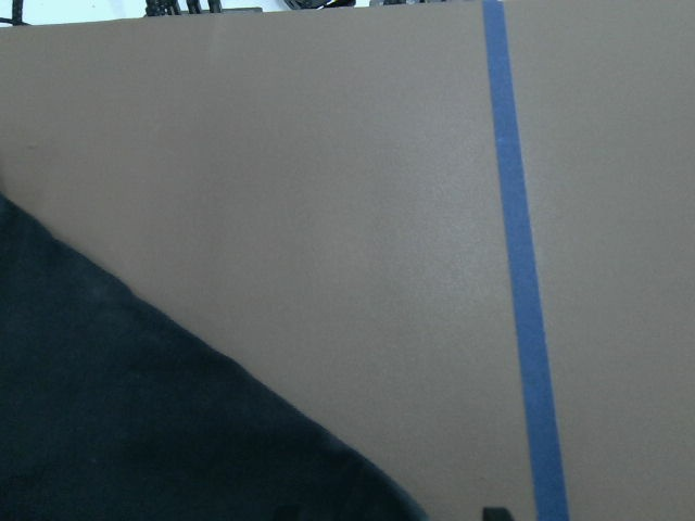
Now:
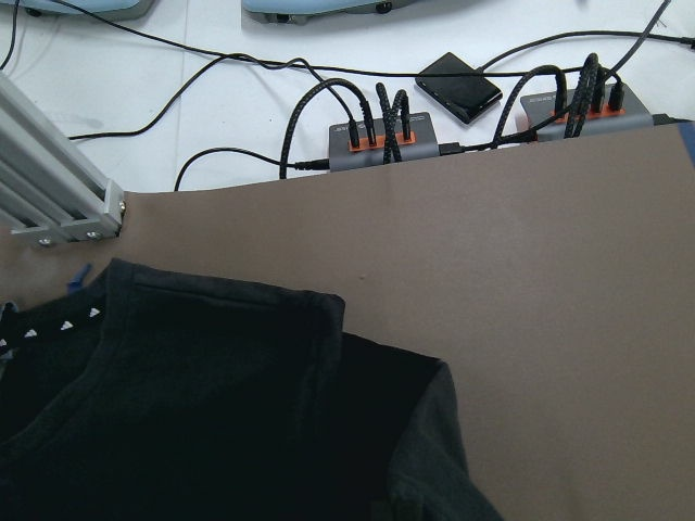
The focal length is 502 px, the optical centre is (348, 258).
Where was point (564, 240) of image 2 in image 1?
[296, 126]
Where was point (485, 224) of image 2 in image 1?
[208, 99]
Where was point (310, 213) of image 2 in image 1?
[6, 70]
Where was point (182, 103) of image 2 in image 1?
out of view
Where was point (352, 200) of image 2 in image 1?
[62, 59]
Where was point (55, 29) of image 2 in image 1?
out of view
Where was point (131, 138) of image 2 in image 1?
out of view
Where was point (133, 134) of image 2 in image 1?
out of view
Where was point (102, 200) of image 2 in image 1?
out of view
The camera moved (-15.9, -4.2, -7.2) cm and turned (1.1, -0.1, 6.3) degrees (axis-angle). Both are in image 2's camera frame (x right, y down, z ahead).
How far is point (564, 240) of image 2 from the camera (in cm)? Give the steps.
Same point in image 1: (296, 126)
Lens distortion: small
Without the rotation = (296, 126) rotated by (-1.1, 0.1, -6.3) degrees = (284, 143)
Shift in x = 284 - 564 = -280 px
Pixels from centre = 284 - 348 = -64 px
Depth = (focal length × move right - pixels from centre × move ahead) / shift = (502 × (-15.9) - (-64) × (-7.2)) / (-280) = (-7981.8 - 460.8) / (-280) = -8442.6 / (-280) = 30.2 cm
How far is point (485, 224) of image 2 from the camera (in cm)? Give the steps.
Same point in image 1: (208, 99)
Lens distortion: small
Without the rotation = (208, 99) rotated by (-1.1, 0.1, -6.3) degrees = (194, 126)
Shift in x = 194 - 485 = -291 px
Pixels from centre = 194 - 348 = -154 px
Depth = (focal length × move right - pixels from centre × move ahead) / shift = (502 × (-15.9) - (-154) × (-7.2)) / (-291) = (-7981.8 - 1108.8) / (-291) = -9090.6 / (-291) = 31.2 cm
